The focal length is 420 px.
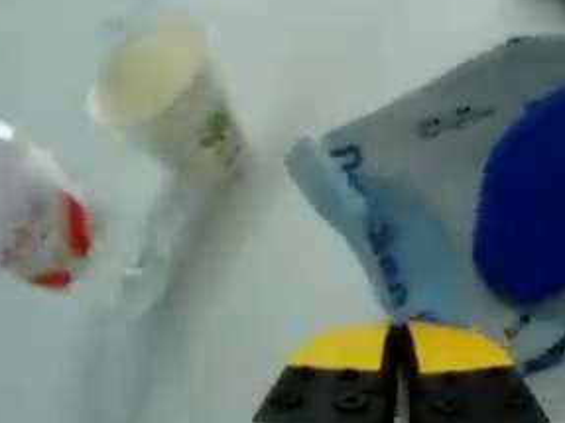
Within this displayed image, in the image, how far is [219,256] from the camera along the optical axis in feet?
0.72

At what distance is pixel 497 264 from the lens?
0.13 m

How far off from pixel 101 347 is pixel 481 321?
205mm

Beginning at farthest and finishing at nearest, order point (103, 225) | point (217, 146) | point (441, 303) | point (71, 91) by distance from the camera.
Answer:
1. point (71, 91)
2. point (217, 146)
3. point (103, 225)
4. point (441, 303)

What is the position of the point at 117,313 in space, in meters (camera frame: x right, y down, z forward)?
(-0.100, 0.061, 0.229)

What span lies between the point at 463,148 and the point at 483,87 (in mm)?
25

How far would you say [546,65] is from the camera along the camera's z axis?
0.13 m

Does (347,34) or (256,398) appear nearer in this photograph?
(256,398)

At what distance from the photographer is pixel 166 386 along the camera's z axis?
0.20 meters

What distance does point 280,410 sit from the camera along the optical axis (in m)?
0.07

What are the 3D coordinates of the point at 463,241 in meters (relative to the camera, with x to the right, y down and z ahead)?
(0.062, 0.011, 0.136)

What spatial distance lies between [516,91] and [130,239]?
0.728 ft

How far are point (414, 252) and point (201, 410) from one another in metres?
0.14

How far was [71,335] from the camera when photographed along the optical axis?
235 millimetres

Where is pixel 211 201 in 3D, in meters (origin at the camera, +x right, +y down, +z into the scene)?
(-0.040, -0.005, 0.236)

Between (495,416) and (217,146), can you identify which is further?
(217,146)

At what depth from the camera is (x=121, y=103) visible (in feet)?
0.63

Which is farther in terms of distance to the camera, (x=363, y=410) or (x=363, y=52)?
(x=363, y=52)

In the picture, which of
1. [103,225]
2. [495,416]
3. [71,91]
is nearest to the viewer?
[495,416]

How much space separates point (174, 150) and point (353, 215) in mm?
101

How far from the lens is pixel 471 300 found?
0.13 meters

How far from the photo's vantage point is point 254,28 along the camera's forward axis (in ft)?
0.94

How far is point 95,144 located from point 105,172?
0.03 m
